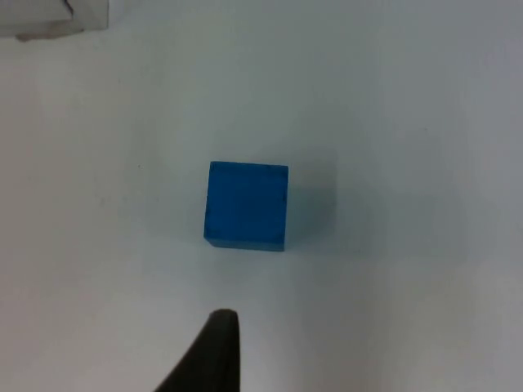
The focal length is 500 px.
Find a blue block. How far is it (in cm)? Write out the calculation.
Position in the image: (246, 211)
Endpoints: (206, 203), (286, 208)
Apparent size = sqrt((286 - 206)**2 + (208 - 203)**2) = 80 px
True size ~ 5.0 cm
Distance from the camera = focal length * true size / apparent size = 500 * 5.0 / 80 = 31.2 cm
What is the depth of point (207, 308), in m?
0.345
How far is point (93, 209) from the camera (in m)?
0.364
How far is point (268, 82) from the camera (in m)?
0.380
